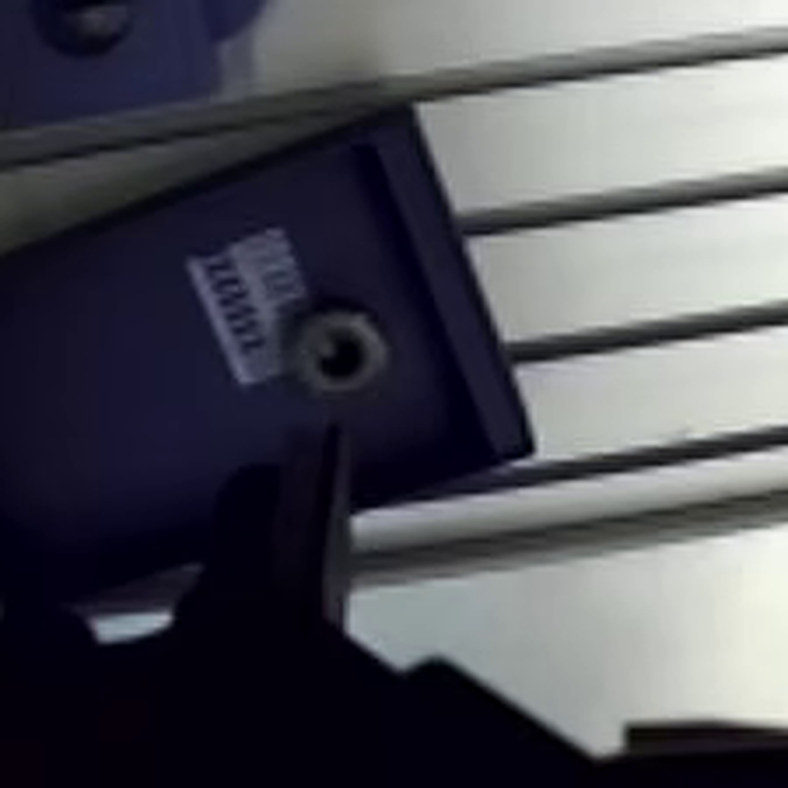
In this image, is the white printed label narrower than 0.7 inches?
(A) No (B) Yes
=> (A) No
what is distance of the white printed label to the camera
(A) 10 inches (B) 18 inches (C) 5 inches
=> (B) 18 inches
